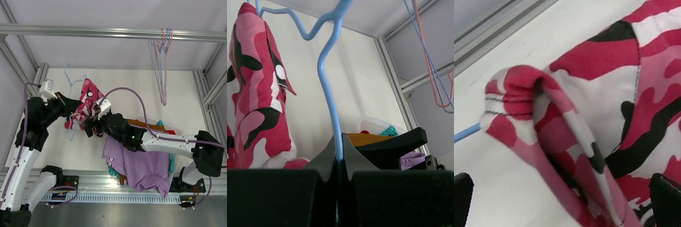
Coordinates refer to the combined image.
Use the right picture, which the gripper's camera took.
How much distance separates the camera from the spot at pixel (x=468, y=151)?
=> About 43.2 centimetres.
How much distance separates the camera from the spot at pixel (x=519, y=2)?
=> About 54.0 centimetres.
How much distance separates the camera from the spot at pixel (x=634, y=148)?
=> About 21.1 centimetres.
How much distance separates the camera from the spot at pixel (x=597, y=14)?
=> About 55.8 centimetres.
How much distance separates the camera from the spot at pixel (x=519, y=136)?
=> About 15.5 centimetres.
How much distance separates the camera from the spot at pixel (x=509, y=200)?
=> About 38.2 centimetres.
